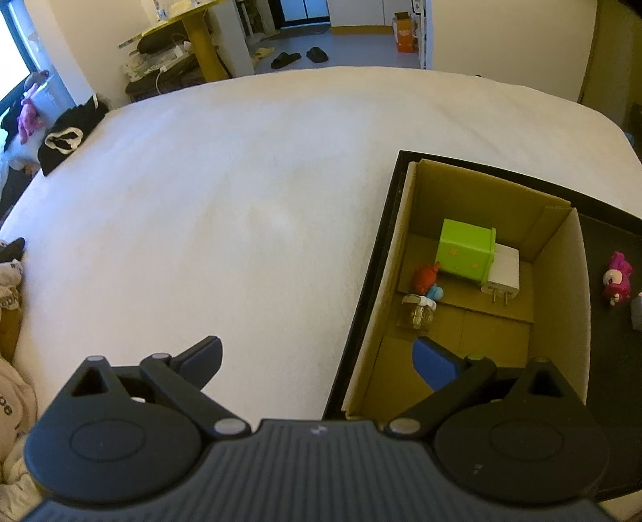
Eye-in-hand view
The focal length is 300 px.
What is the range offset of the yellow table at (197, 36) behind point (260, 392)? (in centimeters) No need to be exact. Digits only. 48
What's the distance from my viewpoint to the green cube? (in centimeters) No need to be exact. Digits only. 22
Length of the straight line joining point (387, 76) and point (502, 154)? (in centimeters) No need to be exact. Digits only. 31
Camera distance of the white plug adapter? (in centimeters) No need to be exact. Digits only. 23
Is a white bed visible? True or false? true
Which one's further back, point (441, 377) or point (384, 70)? point (384, 70)
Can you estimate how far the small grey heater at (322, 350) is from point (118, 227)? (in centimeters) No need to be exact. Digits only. no small grey heater in view
